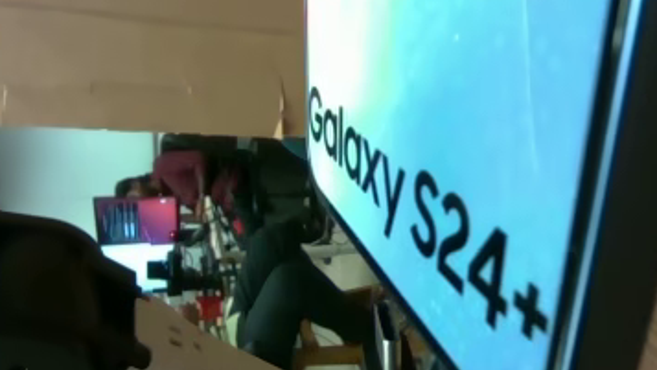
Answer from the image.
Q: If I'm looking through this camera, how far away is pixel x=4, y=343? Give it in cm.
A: ~23.9 centimetres
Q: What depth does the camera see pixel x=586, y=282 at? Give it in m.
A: ~0.038 metres
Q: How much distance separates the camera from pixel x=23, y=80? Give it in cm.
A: ~81.3 centimetres
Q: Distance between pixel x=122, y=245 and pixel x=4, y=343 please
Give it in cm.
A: ~379.9 centimetres
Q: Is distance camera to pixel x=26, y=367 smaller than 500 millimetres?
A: yes
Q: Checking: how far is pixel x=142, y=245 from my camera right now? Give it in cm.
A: ~385.5 centimetres
